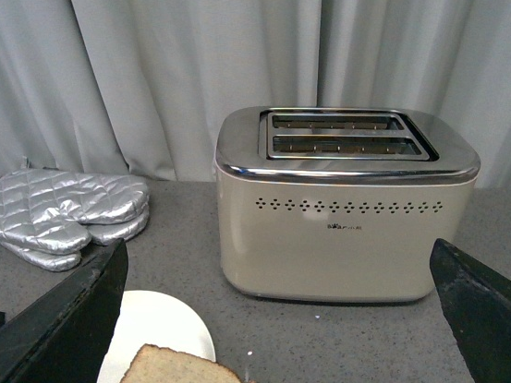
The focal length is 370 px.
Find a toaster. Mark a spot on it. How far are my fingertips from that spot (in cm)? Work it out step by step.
Where the fingertips would meet: pixel (270, 248), depth: about 10.0 cm
Toaster: pixel (338, 198), depth: about 32.9 cm
Ahead = object depth - fingertip depth = 32.9 - 10.0 = 22.9 cm
Right of the fingertips: about 7.9 cm
Down from the fingertips: about 0.7 cm
Total distance = sqrt(ahead^2 + right^2 + down^2) = sqrt(22.9^2 + 7.9^2 + 0.7^2) = 24.2 cm
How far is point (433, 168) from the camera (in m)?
0.324
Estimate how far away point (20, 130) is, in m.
0.619
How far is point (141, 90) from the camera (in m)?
0.553
